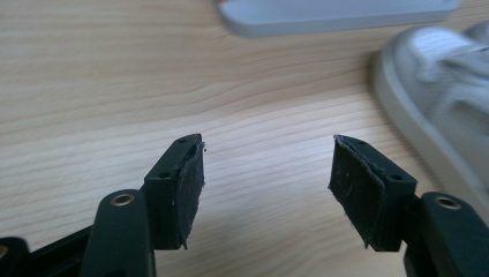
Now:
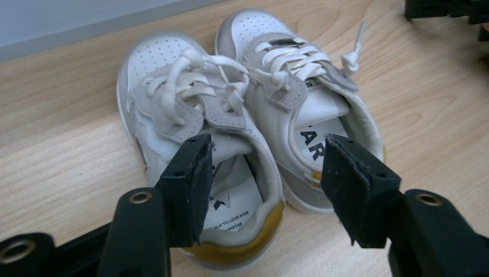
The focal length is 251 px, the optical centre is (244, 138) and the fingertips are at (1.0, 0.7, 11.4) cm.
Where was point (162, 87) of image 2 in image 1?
out of view
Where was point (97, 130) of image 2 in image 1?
[350, 105]
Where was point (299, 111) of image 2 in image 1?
out of view
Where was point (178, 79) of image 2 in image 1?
out of view
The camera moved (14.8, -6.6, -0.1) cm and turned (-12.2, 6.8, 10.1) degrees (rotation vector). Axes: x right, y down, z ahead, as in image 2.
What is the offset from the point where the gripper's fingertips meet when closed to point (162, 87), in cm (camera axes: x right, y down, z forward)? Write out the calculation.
Same point in image 1: out of view, so can't triangulate
Depth ≈ 12.7 cm
Right of the camera = (x − centre x) × depth ÷ focal length = (162 − 244) × 12.7 ÷ 251 = -4.1 cm
Down from the camera = (y − centre y) × depth ÷ focal length = (87 − 138) × 12.7 ÷ 251 = -2.6 cm
From the fingertips = (right, down, depth) − fingertips = (-4.1, -2.6, 12.7) − (1.0, 0.7, 11.4) = (-5.1, -3.3, 1.3) cm
Between the fingers? no
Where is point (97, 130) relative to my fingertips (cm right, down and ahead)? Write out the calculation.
Same point in image 1: (350, 105)
Lens distortion: small
Without the rotation = (350, 105) rotated by (12.2, -6.8, -10.1) degrees = (309, 35)
Parallax in x = 309 − 97 = 212 px
Pixels from centre = 309 − 244 = 65 px
Depth = (focal length × move right − pixels from centre × move ahead) ÷ parallax = (251 × 14.8 − 65 × (-0.1)) ÷ 212 = (3714.8 − (-6.5)) ÷ 212 = 3721.3 ÷ 212 = 17.6 cm
Right of the camera ≈ -10.5 cm
Down from the camera ≈ -0.5 cm
From the fingertips = (right, down, depth) − fingertips = (-10.5, -0.5, 17.6) − (1.0, 0.7, 11.4) = (-11.5, -1.2, 6.2) cm
Between the fingers? no
